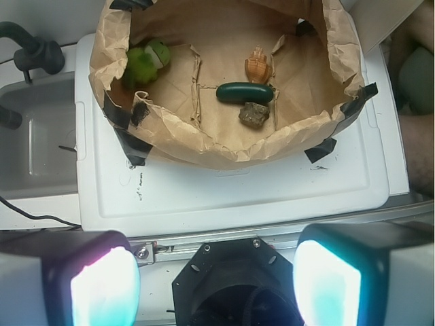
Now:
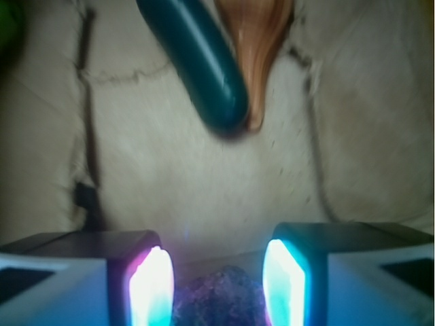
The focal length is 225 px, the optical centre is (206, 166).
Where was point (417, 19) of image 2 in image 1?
[317, 77]
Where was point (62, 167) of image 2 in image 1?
[187, 115]
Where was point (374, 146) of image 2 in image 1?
[292, 119]
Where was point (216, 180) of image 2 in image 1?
[240, 125]
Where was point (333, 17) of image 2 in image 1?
[285, 75]
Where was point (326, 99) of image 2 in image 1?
[278, 102]
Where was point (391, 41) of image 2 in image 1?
[305, 85]
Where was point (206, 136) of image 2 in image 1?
[238, 110]
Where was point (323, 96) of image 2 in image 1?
[277, 101]
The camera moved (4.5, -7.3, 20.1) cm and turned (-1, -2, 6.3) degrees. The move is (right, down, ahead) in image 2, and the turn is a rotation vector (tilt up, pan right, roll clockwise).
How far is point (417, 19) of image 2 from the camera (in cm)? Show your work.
Match in image 1: (317, 77)
Lens distortion: too large to triangulate
Depth by eye ~ 9.0 cm
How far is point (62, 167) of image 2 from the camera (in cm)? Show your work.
Match in image 1: (187, 115)
Lens distortion: too large to triangulate
Depth by eye ~ 10.3 cm
